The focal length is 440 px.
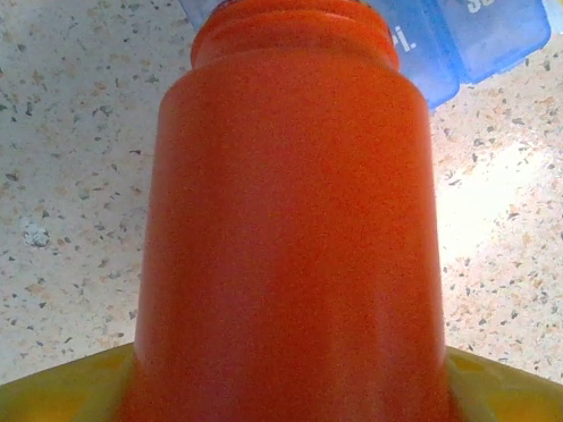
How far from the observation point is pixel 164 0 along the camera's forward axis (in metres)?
0.128

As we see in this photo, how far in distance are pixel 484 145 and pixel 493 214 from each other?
2.5 cm

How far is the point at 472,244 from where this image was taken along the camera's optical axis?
0.157 meters

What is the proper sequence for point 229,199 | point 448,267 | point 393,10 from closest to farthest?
point 229,199
point 393,10
point 448,267

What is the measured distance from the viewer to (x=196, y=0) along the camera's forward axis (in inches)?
4.78

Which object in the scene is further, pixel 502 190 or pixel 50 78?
pixel 502 190

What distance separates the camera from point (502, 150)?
15.0cm

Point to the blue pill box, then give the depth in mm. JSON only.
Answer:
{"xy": [460, 13], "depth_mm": 117}

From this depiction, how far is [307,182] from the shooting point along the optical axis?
0.200 ft

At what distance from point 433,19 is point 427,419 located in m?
0.100

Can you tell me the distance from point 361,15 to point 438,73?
0.177 ft

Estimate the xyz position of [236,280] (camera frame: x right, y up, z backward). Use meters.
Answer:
(-0.006, -0.009, -0.058)

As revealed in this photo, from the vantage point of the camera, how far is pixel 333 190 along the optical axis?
0.061 metres

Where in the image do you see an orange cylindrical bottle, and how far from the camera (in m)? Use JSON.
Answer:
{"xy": [290, 228], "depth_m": 0.059}

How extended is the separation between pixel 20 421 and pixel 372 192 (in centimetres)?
6.1

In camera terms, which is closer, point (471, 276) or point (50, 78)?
point (50, 78)

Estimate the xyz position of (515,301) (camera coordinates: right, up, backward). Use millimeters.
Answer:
(87, -34, -165)

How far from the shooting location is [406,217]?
66mm

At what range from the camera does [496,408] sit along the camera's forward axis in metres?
0.066
